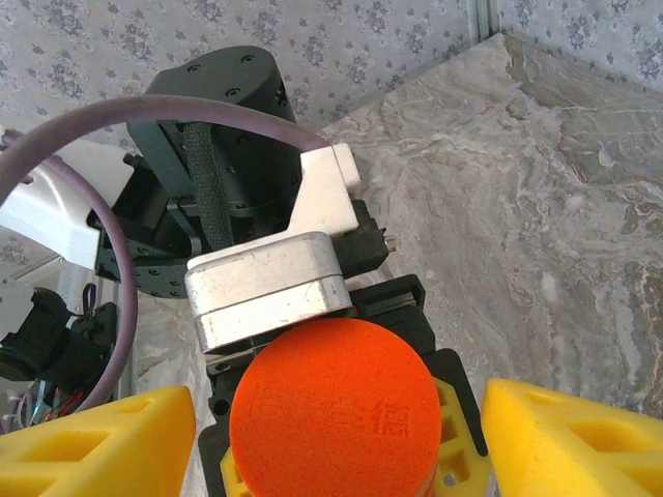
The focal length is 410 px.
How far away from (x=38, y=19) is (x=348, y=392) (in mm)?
661

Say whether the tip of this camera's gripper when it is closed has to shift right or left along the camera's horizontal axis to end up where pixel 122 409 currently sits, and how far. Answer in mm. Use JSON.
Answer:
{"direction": "left", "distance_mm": 42}

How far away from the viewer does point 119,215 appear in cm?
21.9

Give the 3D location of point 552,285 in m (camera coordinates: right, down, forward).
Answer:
(0.208, 0.034, 0.380)

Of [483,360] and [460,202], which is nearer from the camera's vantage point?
[483,360]

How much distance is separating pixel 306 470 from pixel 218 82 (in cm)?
15.1

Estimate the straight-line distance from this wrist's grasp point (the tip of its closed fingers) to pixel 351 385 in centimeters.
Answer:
0.5

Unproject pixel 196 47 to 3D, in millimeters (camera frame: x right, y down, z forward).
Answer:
(-204, -302, 599)

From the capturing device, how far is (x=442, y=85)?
64.0 centimetres

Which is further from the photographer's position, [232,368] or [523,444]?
[232,368]

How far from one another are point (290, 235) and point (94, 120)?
0.061 m

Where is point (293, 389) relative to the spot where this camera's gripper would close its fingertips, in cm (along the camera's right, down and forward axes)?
(-1.0, -0.2, 0.2)

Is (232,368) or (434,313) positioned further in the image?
(434,313)

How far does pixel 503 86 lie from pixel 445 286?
1.145 feet

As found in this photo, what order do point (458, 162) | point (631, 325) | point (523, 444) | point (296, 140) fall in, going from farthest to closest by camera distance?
point (458, 162), point (631, 325), point (296, 140), point (523, 444)

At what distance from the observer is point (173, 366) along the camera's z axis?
18.87 inches

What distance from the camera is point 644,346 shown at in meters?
0.322

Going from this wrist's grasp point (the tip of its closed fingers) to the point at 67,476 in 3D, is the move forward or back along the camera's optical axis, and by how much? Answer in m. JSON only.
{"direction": "back", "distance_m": 0.036}

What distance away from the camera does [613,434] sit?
2.78 inches

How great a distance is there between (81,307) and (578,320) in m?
0.642

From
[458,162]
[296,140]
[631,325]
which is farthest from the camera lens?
[458,162]

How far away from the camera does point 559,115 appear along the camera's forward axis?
0.512 m

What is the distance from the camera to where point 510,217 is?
1.451 ft

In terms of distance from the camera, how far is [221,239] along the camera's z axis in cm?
16.3

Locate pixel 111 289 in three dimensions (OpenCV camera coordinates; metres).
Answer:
(-0.331, 0.061, 0.601)

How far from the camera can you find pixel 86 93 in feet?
1.937

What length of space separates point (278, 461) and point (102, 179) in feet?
0.647
